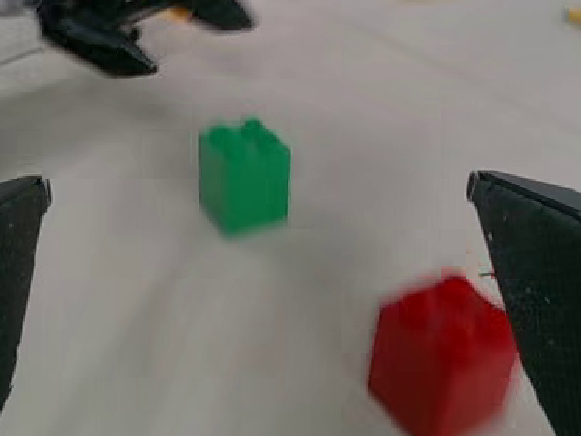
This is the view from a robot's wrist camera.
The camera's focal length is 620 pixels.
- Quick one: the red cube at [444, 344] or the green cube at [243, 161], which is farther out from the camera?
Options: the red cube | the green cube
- the green cube
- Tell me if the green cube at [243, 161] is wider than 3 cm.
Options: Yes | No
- Yes
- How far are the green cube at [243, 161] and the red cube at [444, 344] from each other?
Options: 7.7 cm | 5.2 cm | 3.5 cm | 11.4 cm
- 11.4 cm
